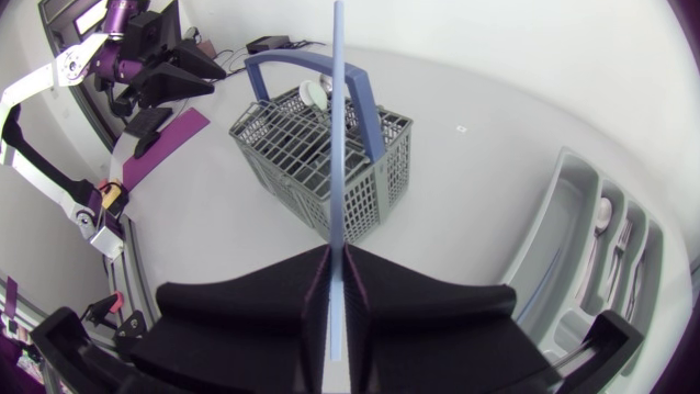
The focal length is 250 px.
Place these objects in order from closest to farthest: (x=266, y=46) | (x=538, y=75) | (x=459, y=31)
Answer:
(x=538, y=75) → (x=459, y=31) → (x=266, y=46)

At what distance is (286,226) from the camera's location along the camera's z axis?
0.357 meters

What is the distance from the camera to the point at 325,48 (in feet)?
2.753

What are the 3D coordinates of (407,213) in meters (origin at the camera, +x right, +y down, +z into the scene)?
(0.080, 0.023, 0.339)

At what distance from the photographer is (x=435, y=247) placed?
300mm

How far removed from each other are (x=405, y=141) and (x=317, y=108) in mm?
130

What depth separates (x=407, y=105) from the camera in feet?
1.639

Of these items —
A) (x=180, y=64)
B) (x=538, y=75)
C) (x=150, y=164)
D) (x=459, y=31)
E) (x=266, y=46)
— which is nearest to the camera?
(x=180, y=64)

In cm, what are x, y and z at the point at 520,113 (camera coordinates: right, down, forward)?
(38.0, -17.7, 43.6)

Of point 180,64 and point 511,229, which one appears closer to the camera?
point 180,64

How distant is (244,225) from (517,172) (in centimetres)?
45.3

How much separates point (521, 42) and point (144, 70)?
0.729m

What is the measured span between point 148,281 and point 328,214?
0.375 meters

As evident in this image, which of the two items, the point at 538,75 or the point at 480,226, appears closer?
the point at 480,226

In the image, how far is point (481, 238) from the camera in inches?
11.55

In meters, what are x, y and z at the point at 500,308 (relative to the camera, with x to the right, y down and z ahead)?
(0.030, 0.022, 0.039)

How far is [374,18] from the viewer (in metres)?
0.654

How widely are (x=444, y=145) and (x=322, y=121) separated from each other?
22.9cm

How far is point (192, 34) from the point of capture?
94.6 cm

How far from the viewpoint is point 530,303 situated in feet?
0.728

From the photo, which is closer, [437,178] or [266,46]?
[437,178]

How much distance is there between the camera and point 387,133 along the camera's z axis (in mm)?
269

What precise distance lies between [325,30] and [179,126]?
662 millimetres
